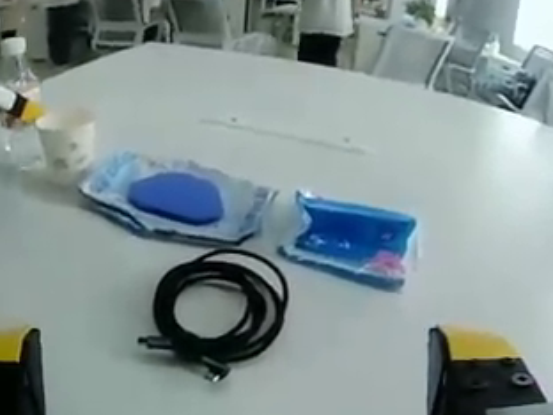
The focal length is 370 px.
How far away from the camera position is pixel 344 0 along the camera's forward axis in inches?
98.45

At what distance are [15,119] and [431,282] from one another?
1.613ft

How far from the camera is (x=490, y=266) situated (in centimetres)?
38.6

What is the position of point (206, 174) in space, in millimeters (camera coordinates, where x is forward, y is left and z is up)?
(447, 84, 39)

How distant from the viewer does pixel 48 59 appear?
3.45 m

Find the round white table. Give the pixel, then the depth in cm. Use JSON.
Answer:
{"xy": [511, 197], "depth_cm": 53.8}

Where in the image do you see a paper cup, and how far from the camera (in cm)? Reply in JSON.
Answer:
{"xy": [66, 142], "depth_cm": 36.6}

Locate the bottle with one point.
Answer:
[22,86]

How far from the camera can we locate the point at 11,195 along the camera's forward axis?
14.71 inches

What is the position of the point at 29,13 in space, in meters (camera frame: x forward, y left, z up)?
(3.434, 3.005, 2.362)

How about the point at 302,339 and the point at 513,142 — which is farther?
the point at 513,142

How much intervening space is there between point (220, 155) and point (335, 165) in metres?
0.17

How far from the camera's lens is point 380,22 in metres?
3.07

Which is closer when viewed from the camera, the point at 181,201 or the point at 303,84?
the point at 181,201

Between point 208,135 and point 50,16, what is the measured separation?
3712 millimetres

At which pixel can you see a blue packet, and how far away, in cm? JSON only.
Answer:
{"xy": [355, 236], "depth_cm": 37.7}

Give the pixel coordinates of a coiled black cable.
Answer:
(222, 305)

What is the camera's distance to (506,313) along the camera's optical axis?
32.6 centimetres

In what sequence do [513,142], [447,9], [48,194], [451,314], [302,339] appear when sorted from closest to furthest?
[302,339], [451,314], [48,194], [513,142], [447,9]

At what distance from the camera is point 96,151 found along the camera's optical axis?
19.25 inches

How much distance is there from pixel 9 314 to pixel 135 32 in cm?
294.0

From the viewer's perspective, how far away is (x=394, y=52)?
152.1cm
